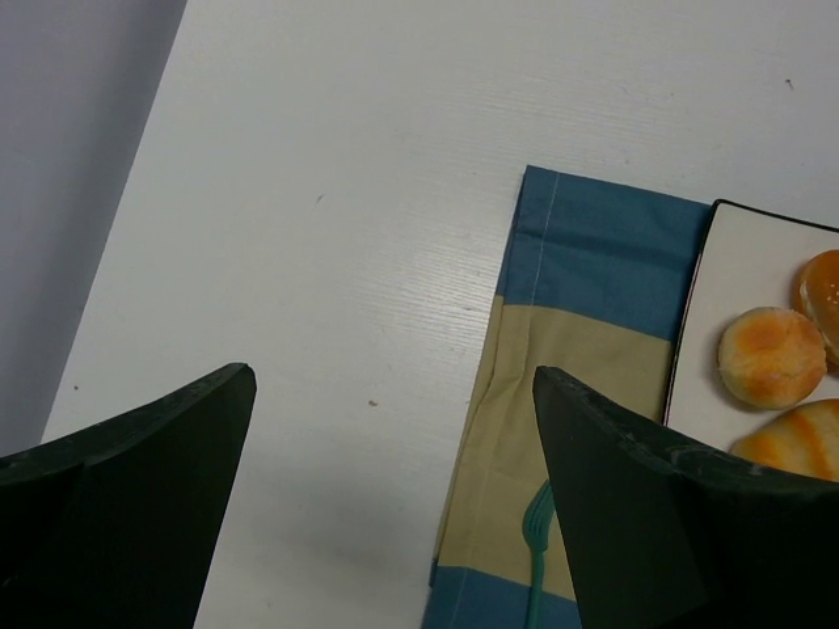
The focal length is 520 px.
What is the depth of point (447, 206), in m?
0.41
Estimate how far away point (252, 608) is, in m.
0.38
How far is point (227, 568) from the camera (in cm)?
38.4
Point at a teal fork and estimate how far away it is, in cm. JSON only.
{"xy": [540, 511], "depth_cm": 36.6}
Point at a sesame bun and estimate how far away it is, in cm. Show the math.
Pixel: (770, 354)
Edges: (771, 308), (771, 408)
Size in pixels = 408 - 308 = 100 px
Actual size ≈ 6.6 cm
Distance = focal length * actual size / size in pixels = 520 * 6.6 / 100 = 34.3 cm
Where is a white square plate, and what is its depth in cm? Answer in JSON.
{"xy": [755, 249], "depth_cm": 36.7}
